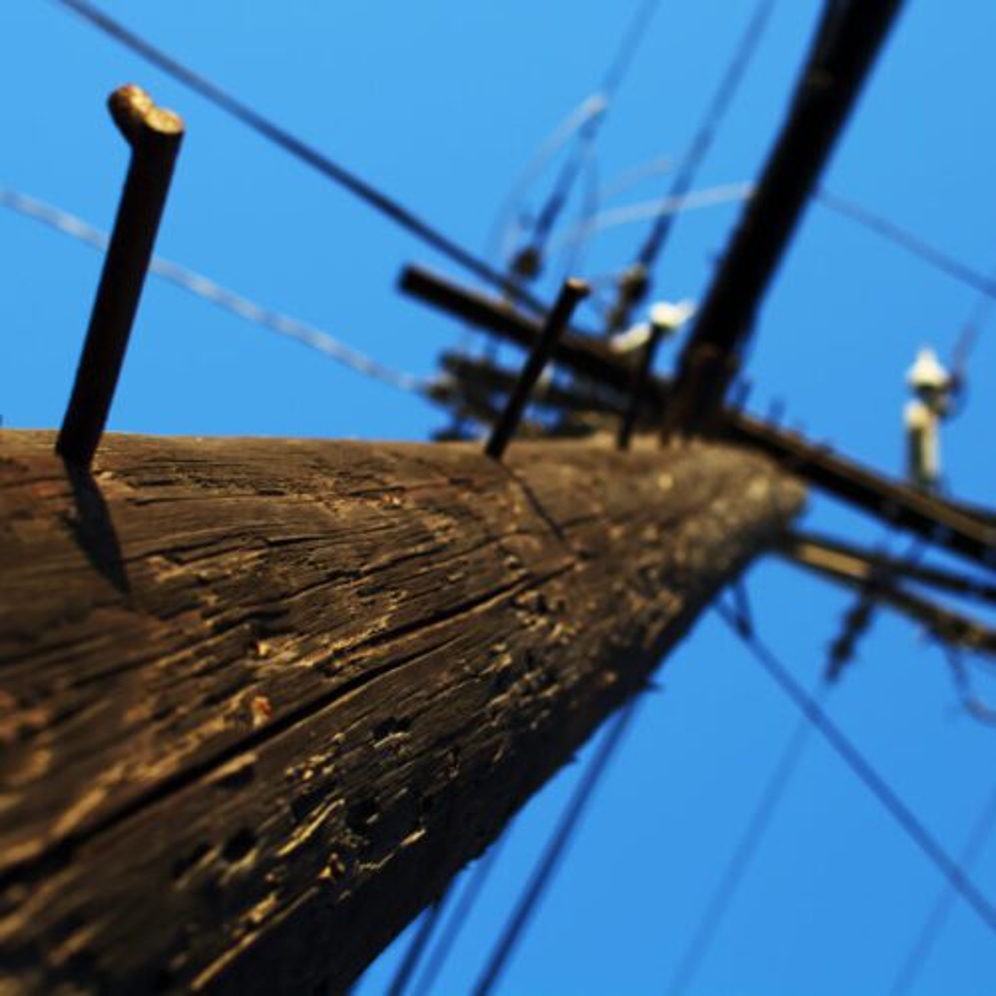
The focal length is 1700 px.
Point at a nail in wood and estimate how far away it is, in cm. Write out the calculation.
Location: (120, 267)
Edges: (80, 463), (148, 96)
Apparent size = sqrt((148 - 80)^2 + (463 - 96)^2) = 373 px
Physical size: about 13.9 cm
Distance = focal length * physical size / apparent size = 1700 * 13.9 / 373 = 63.4 cm
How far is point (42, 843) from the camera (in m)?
0.545
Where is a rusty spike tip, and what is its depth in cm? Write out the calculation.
Location: (142, 114)
Edges: (108, 98), (182, 136)
Apparent size = sqrt((182 - 108)^2 + (136 - 98)^2) = 83 px
Physical size: about 2.9 cm
Distance = focal length * physical size / apparent size = 1700 * 2.9 / 83 = 59.4 cm
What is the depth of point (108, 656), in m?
0.600
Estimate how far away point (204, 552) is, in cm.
67.2
